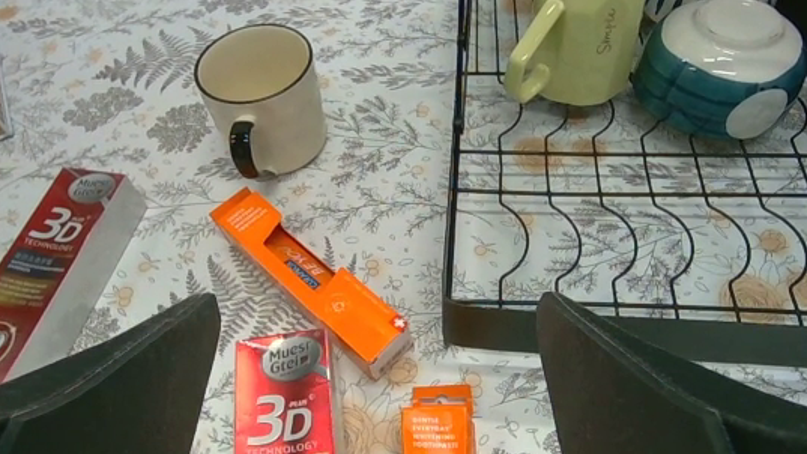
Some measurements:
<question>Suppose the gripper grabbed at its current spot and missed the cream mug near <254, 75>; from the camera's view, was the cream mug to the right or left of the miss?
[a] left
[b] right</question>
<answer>[a] left</answer>
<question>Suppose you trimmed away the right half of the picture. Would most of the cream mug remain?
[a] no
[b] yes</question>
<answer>[b] yes</answer>
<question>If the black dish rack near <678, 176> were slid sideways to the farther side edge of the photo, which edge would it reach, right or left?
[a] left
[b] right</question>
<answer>[a] left</answer>
